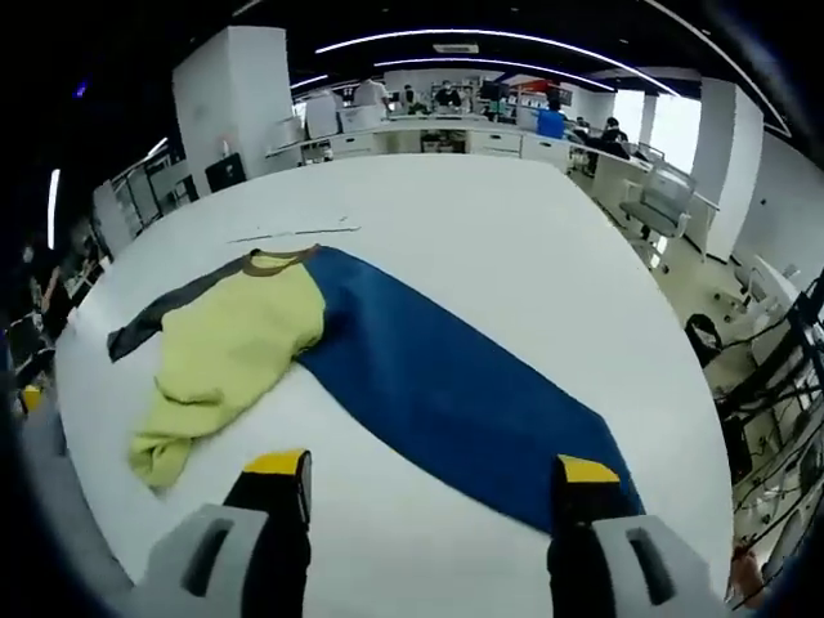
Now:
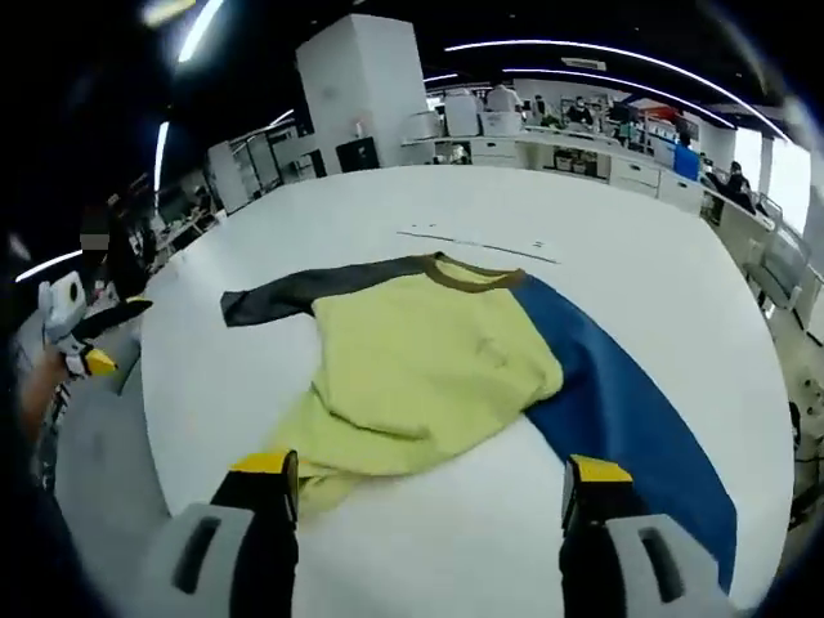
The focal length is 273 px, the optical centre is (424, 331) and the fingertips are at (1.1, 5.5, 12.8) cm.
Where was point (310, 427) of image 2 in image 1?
[150, 411]
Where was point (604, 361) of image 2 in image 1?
[371, 297]
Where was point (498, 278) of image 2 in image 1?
[296, 257]
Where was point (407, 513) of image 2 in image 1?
[221, 462]
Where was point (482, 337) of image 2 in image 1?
[271, 309]
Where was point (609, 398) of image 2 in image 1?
[374, 329]
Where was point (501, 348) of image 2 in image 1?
[283, 313]
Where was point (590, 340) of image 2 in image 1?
[359, 283]
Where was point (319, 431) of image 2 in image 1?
[160, 413]
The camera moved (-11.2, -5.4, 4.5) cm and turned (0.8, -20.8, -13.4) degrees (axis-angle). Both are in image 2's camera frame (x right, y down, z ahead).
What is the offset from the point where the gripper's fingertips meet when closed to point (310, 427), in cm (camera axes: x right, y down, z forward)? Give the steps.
Match in image 1: (150, 411)
Lens distortion: too large to triangulate
Depth ~ 20.6 cm
Right of the camera ~ -9.7 cm
Down from the camera ~ 8.2 cm
From the fingertips = (right, down, depth) - fingertips = (-9.7, 8.2, 20.6) - (1.1, 5.5, 12.8) = (-10.8, 2.7, 7.8) cm
Between the fingers? no
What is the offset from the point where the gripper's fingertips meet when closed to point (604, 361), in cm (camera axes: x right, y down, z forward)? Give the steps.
Match in image 1: (371, 297)
Lens distortion: too large to triangulate
Depth ~ 21.6 cm
Right of the camera ~ 17.0 cm
Down from the camera ~ 2.8 cm
From the fingertips = (right, down, depth) - fingertips = (17.0, 2.8, 21.6) - (1.1, 5.5, 12.8) = (15.9, -2.7, 8.8) cm
Between the fingers? no
